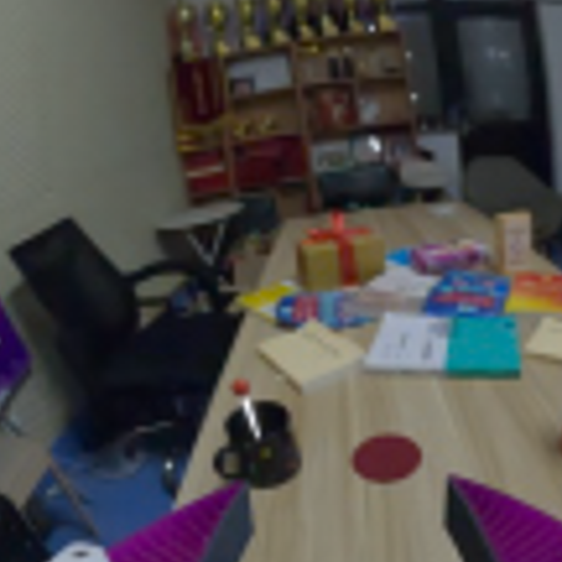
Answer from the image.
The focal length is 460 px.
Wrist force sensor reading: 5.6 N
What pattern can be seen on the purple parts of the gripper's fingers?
They have a pattern of thin ridges or stripes.

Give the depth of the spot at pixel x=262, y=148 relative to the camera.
134.0 inches.

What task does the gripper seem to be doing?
It may be about to move the black mug onto the red coaster, though it isn't holding anything yet.

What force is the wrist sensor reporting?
The wrist sensor is reporting a force of 5.6 N.

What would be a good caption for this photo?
A gripper reaches over a cluttered wooden table in an office with a shelf of trophies.

